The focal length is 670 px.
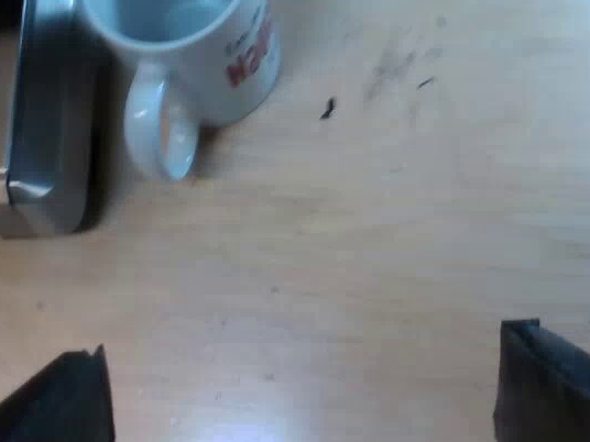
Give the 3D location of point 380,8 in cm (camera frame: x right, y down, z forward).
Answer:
(5.0, -12.4, 39.9)

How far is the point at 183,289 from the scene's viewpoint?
374mm

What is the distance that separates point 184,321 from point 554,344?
0.29m

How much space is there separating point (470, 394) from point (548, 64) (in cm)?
18.7

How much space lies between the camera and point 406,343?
1.167 feet

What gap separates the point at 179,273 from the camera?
0.38m

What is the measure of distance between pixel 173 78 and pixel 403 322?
0.17 meters

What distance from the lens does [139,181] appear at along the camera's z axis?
0.39 metres

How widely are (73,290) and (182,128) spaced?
4.45 inches

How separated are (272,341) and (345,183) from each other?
9.7 centimetres

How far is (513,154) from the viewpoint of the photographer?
373mm

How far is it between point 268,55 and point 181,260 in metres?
0.12

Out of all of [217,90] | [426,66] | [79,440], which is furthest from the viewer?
[426,66]

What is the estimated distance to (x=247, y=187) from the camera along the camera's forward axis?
38.4cm

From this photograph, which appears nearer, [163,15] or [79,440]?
[79,440]

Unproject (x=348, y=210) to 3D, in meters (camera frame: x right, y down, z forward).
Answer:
(0.030, -0.006, 0.375)

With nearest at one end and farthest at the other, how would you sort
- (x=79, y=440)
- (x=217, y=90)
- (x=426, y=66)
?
(x=79, y=440) → (x=217, y=90) → (x=426, y=66)

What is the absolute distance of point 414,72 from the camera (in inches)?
15.30

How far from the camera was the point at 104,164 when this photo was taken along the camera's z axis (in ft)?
1.30

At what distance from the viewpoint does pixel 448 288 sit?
1.181 feet

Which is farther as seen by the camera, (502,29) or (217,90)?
(502,29)

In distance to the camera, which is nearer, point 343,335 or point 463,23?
point 343,335

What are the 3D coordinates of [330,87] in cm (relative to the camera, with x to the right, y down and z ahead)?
(2.1, -7.7, 39.2)
